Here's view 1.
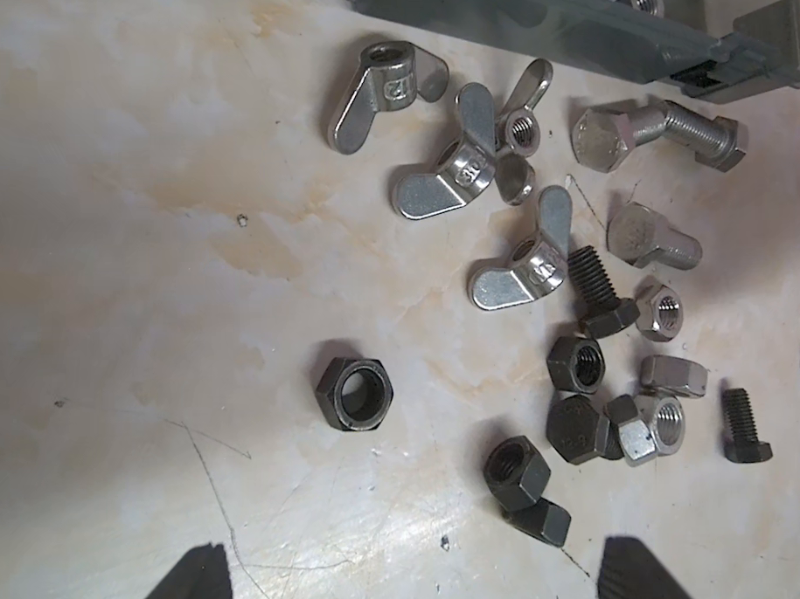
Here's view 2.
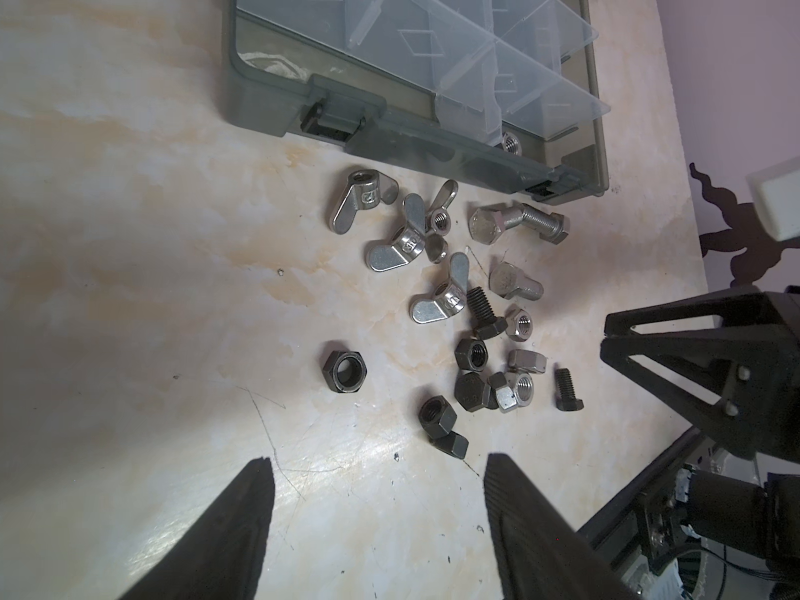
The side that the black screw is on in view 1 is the right.
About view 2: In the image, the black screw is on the right.
